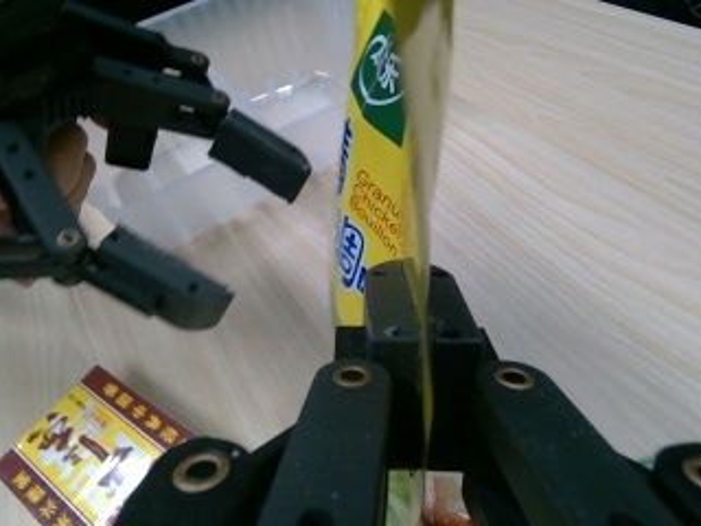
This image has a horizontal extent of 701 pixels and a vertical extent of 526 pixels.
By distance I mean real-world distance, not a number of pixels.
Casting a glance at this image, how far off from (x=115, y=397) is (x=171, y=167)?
0.717ft

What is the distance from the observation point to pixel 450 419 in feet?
0.253

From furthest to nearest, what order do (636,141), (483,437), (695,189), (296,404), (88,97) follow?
(636,141) → (695,189) → (296,404) → (88,97) → (483,437)

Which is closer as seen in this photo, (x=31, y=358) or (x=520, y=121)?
(x=31, y=358)

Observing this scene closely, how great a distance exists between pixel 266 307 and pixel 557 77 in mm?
295

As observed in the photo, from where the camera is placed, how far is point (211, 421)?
0.769ft

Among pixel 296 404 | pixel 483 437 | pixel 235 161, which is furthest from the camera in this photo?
pixel 296 404

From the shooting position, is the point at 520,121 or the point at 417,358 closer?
the point at 417,358

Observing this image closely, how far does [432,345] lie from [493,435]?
0.017 metres

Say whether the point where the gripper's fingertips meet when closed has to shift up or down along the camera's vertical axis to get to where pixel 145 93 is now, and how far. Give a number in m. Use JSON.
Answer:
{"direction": "up", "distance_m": 0.070}

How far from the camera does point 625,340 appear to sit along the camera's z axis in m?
0.225

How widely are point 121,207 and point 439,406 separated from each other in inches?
9.63

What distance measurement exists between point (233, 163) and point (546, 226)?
183mm

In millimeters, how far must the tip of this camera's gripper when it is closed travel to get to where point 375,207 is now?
22

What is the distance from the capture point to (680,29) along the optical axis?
0.395 meters

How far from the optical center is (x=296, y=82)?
43.2 centimetres

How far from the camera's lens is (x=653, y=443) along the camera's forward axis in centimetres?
19.3

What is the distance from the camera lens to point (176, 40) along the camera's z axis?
0.362 m

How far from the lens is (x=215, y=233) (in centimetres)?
32.4

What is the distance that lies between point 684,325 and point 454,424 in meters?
0.205

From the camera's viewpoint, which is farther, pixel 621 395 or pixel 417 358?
pixel 621 395

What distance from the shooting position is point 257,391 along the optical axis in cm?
24.1

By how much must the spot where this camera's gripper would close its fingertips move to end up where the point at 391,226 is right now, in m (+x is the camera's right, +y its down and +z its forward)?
(0.000, -0.015, 0.005)

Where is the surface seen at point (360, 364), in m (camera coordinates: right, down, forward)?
(0.001, 0.016, 0.073)

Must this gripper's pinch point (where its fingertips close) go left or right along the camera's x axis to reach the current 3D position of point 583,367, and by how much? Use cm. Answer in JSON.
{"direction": "right", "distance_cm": 9.8}

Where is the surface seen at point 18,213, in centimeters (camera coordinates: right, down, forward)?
(-9.5, -1.4, 13.7)

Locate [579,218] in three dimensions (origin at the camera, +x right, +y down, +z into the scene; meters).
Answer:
(0.135, -0.027, 0.280)
